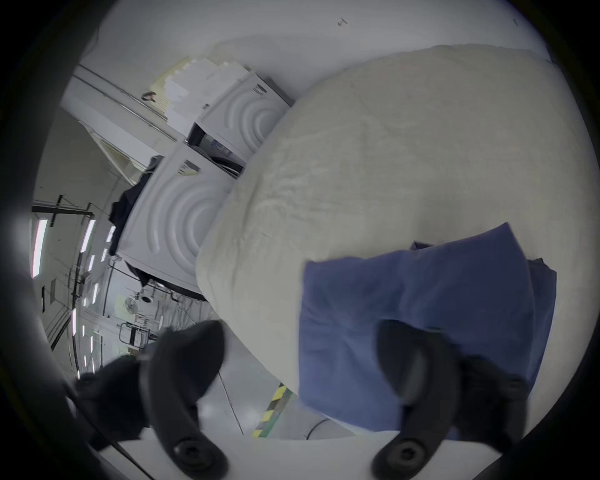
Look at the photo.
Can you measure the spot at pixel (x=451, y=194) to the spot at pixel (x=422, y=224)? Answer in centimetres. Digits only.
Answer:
5.3
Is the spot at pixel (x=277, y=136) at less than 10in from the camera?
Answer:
no
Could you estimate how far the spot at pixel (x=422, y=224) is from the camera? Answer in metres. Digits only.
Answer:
0.160
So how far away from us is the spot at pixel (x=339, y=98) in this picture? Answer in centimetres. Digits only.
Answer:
43.1
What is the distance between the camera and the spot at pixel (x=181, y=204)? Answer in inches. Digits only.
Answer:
24.5
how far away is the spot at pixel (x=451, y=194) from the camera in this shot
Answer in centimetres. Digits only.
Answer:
14.5
